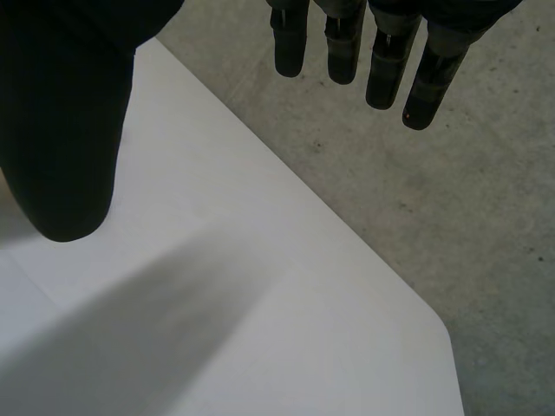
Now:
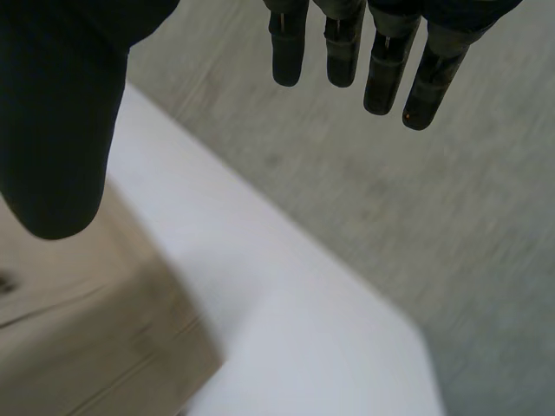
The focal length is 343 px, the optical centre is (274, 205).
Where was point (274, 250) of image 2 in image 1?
[310, 232]
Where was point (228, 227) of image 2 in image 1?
[270, 207]
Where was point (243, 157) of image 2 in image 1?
[286, 143]
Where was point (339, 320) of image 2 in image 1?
[367, 303]
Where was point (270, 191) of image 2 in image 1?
[309, 177]
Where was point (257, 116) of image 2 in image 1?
[303, 105]
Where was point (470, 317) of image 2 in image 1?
[497, 315]
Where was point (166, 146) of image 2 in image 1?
[217, 128]
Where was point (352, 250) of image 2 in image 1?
[384, 240]
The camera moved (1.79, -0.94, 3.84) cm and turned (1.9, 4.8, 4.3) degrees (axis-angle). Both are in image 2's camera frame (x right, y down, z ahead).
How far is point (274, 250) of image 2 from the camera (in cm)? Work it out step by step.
In image 1: (310, 232)
Lens distortion: small
Without the rotation = (310, 232) rotated by (-1.9, -4.8, -4.3) degrees = (284, 242)
Shift in x = 284 - 274 = 10 px
Pixels from centre = 284 - 274 = 10 px
Depth = (focal length · move right - pixels from centre · move ahead) / shift = (343 · 1.79 - 10 · 3.84) / 10 = (613.97 - 38.4) / 10 = 575.57 / 10 = 57.6 cm
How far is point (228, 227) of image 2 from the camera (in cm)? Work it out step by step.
In image 1: (270, 207)
Lens distortion: small
Without the rotation = (270, 207) rotated by (-1.9, -4.8, -4.3) degrees = (242, 220)
Shift in x = 242 - 228 = 14 px
Pixels from centre = 242 - 274 = -32 px
Depth = (focal length · move right - pixels from centre · move ahead) / shift = (343 · 1.79 - (-32) · 3.84) / 14 = (613.97 - (-122.88)) / 14 = 736.85 / 14 = 52.6 cm
